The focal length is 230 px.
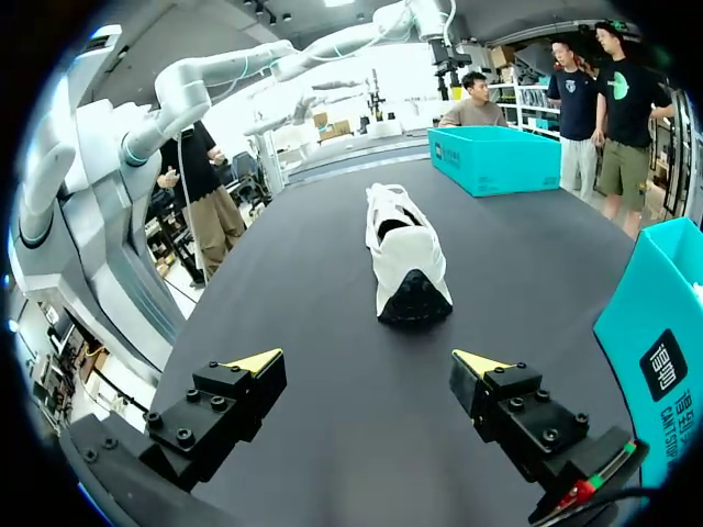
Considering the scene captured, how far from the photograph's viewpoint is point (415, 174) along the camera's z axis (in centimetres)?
71.6

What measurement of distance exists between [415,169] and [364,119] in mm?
3456

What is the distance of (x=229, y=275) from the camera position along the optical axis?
1.514 ft

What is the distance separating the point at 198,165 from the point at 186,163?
9.7cm

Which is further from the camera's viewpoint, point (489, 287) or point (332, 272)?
point (332, 272)

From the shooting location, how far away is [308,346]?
270 mm

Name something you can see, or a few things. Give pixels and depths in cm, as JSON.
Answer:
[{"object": "white shoe", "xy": [403, 258], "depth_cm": 21.9}]

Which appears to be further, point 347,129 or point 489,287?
point 347,129

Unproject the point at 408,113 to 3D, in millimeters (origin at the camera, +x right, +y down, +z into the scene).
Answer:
(689, -2769, 3366)

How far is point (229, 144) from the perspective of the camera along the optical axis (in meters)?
3.719

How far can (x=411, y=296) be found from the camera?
0.757ft

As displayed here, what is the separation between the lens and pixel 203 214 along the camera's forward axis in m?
1.248

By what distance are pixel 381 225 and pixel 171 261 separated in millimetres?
4292

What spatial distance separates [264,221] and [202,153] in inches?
43.71

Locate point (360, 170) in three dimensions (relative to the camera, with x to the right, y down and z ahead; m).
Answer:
(-0.034, -0.417, 0.906)

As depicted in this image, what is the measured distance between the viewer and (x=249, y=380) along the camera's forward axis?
0.082 meters

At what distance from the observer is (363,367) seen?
233 millimetres

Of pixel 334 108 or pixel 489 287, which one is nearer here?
pixel 489 287
